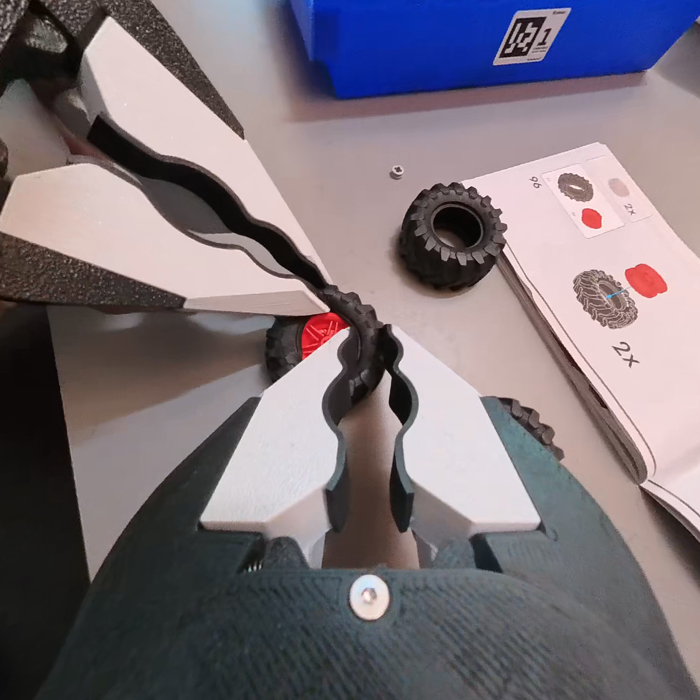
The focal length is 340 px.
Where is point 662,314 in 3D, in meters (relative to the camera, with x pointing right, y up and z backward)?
(0.183, 0.021, -0.187)

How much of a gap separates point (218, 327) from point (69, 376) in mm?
67

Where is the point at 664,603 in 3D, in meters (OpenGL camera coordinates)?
(0.144, -0.116, -0.142)

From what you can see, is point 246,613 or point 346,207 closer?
point 246,613

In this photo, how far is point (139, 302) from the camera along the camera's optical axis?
0.100 metres

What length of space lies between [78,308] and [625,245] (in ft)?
1.023

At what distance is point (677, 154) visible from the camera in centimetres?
24.2

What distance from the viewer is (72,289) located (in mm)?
90

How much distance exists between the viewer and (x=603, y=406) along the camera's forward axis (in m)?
0.166

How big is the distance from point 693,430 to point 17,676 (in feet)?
1.022

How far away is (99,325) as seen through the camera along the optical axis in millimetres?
170

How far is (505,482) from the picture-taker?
0.223ft

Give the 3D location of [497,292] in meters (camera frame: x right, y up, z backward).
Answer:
(0.087, 0.033, -0.193)

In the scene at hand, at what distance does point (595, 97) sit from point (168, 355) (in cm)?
35.1

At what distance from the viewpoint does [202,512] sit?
65 mm

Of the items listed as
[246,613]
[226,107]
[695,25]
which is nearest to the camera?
[246,613]

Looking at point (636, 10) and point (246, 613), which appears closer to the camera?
point (246, 613)

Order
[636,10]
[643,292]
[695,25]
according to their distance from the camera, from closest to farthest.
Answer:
[643,292] → [636,10] → [695,25]

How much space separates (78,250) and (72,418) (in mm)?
100

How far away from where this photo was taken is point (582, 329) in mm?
181

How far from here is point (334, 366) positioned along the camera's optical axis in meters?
0.107

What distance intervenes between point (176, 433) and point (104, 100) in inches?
4.74
